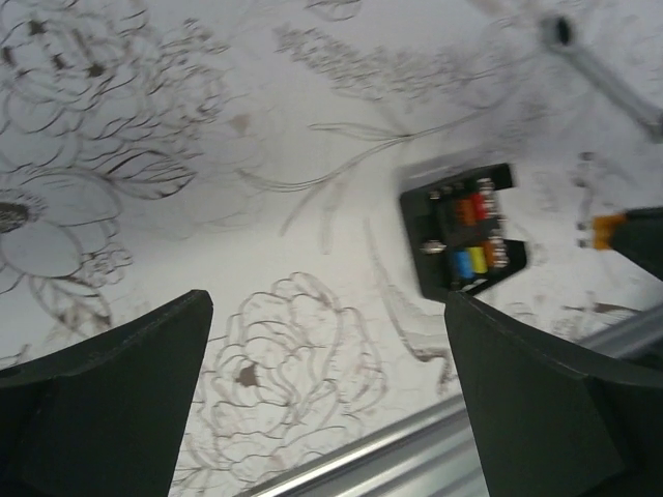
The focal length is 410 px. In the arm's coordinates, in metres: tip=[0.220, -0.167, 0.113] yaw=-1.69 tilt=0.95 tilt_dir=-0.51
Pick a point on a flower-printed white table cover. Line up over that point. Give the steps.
Flower-printed white table cover: pixel (220, 147)
Spot straight below the gripper: (238, 275)
Offset right in the image ~ -0.011 m
Offset up in the image ~ 0.076 m
Image right, in the arm's axes = (cos(yaw), sin(yaw)) = (cos(-1.69), sin(-1.69)) = (-0.119, -0.993)
Image up, in the arm's axes = (-sin(yaw), cos(yaw)) = (0.993, -0.119)
Move = offset right * image right + offset up * image up = -0.011 * (-0.119, -0.993) + 0.076 * (0.993, -0.119) = (0.077, 0.002) m
New position = tip + move = (0.220, -0.167) + (0.077, 0.002) = (0.297, -0.165) m
Length of the move = sqrt(0.077**2 + 0.002**2) = 0.077 m
Already lined up (within 0.02 m)? 0.077 >= 0.02, so no
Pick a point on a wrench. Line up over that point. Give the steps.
Wrench: pixel (557, 30)
Spot straight below the gripper: (238, 275)
Offset right in the image ~ 0.285 m
Offset up in the image ~ 0.209 m
Image right, in the arm's axes = (cos(yaw), sin(yaw)) = (cos(-1.69), sin(-1.69)) = (-0.119, -0.993)
Image up, in the arm's axes = (-sin(yaw), cos(yaw)) = (0.993, -0.119)
Move = offset right * image right + offset up * image up = 0.285 * (-0.119, -0.993) + 0.209 * (0.993, -0.119) = (0.174, -0.308) m
New position = tip + move = (0.220, -0.167) + (0.174, -0.308) = (0.394, -0.475) m
Length of the move = sqrt(0.174**2 + (-0.308)**2) = 0.354 m
Already lined up (within 0.02 m)? 0.354 >= 0.02, so no
